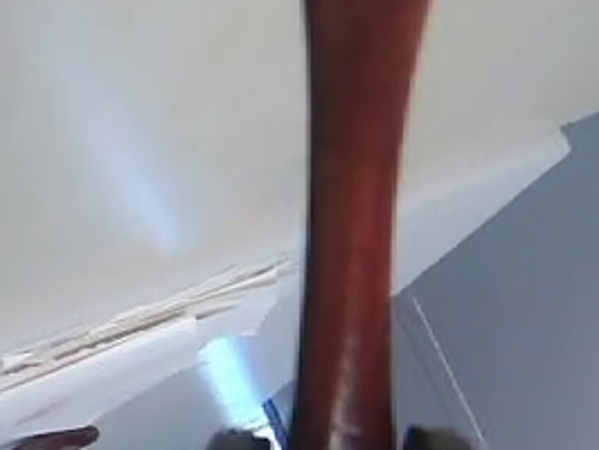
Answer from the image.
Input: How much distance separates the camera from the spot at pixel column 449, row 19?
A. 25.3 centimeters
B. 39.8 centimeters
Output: B
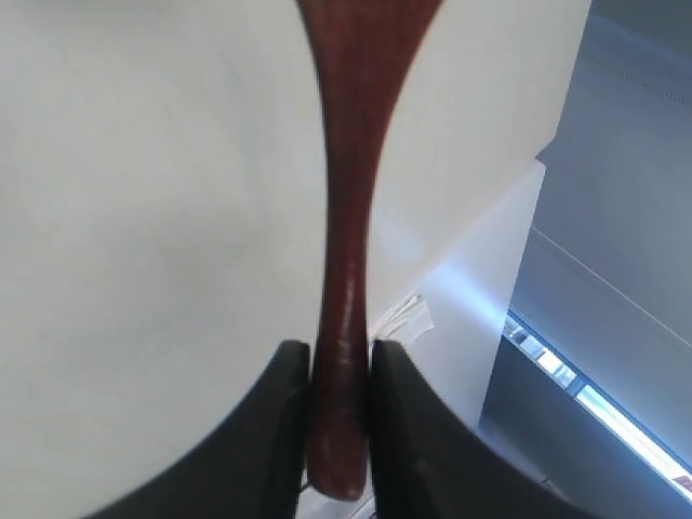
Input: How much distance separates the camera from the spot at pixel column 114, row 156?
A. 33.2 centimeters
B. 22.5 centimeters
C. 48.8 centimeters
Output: B
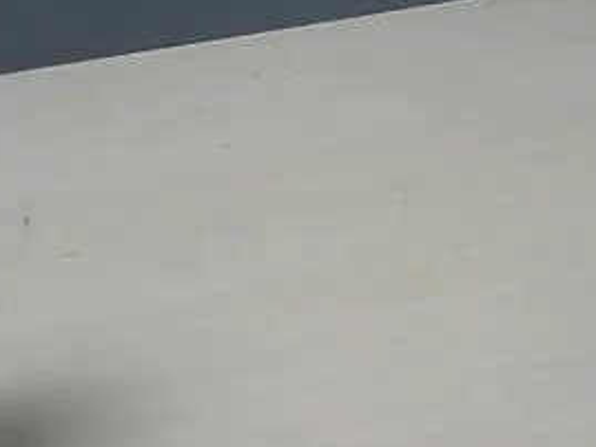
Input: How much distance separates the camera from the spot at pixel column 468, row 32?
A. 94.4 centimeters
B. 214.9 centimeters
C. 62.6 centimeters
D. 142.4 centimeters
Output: C
